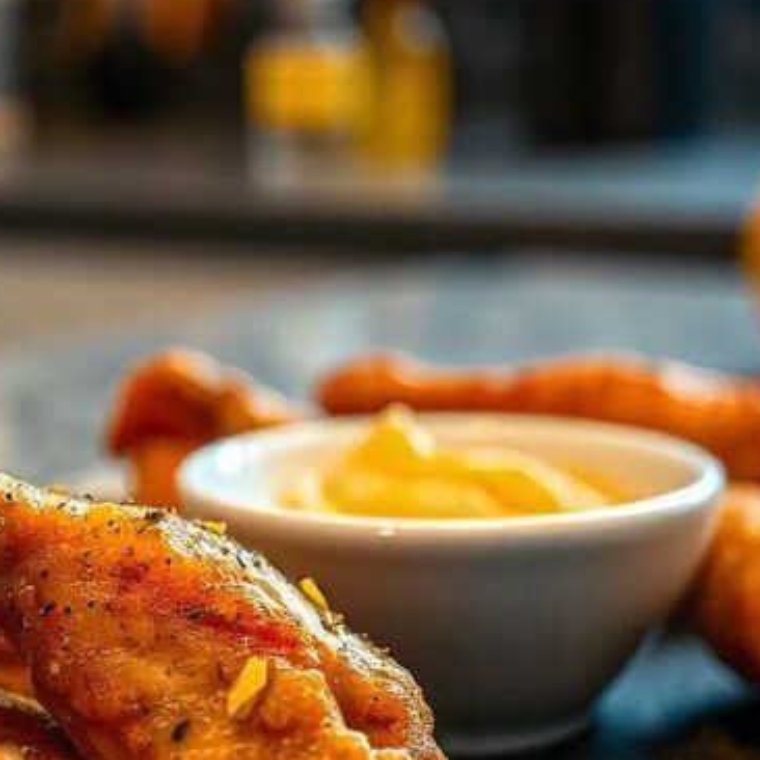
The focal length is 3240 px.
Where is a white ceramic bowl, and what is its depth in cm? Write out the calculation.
Pixel: (484, 578)
Edge pixels: (187, 509), (682, 594)
Size in pixels = sqrt((682 - 187)^2 + (594 - 509)^2) = 502 px
Real size: about 8.7 cm
Depth = focal length * real size / size in pixels = 3240 * 8.7 / 502 = 56.2 cm
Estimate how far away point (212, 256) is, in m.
1.212
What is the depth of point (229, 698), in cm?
48.9
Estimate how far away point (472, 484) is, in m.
0.572
